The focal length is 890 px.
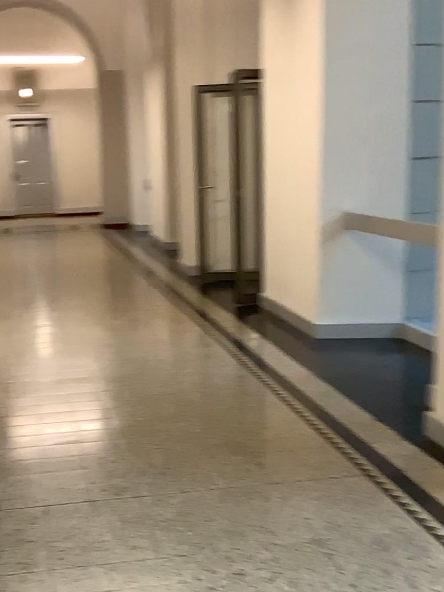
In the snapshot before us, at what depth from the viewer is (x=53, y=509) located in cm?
362

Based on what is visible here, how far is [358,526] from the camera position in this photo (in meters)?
3.43

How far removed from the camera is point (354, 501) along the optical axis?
3.68 m

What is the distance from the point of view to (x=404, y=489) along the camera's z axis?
381 cm

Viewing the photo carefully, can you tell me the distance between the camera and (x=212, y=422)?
478cm

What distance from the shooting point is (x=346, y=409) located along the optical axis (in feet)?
16.3
